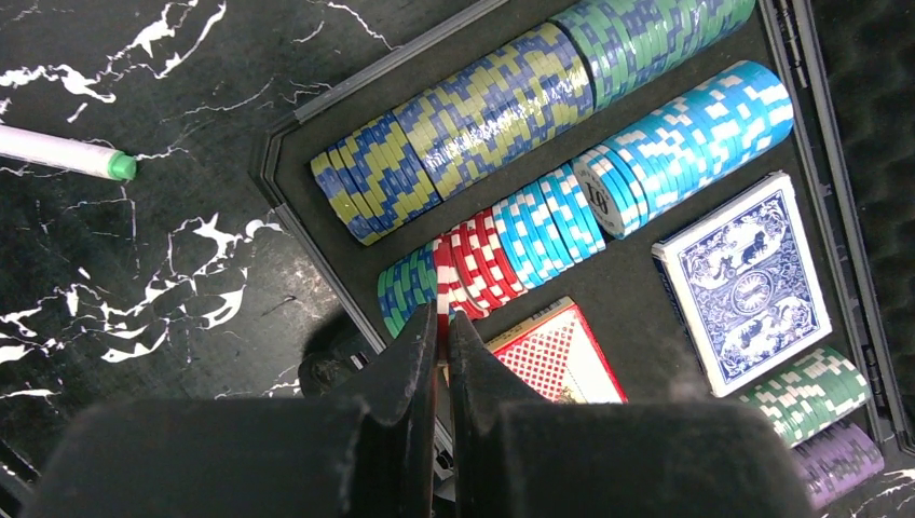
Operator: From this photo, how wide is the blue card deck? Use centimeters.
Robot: About 6.7 cm across.
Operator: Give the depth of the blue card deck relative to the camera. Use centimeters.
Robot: 20.6 cm, roughly.
